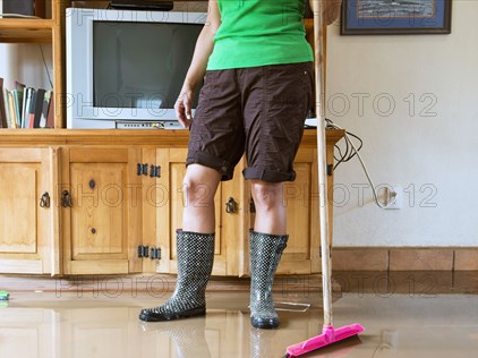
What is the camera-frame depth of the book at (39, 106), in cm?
254.3
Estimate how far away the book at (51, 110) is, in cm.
255.3
